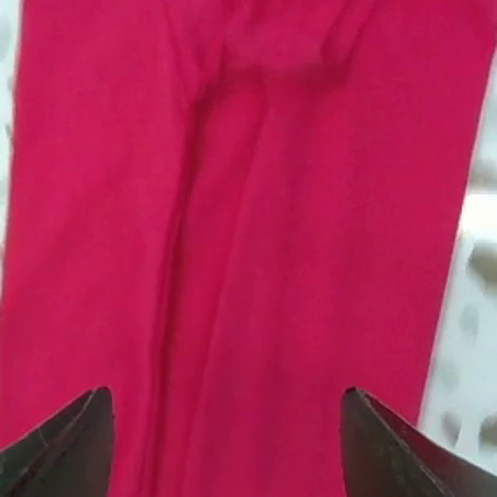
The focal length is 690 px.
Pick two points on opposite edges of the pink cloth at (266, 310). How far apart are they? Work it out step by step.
Real size ≈ 21.7 cm
Edges: (2, 287), (434, 326)
Size in pixels = sqrt((434 - 2)^2 + (326 - 287)^2) = 434 px
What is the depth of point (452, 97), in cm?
28.6
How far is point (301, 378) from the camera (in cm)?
31.3
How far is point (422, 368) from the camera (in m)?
0.300
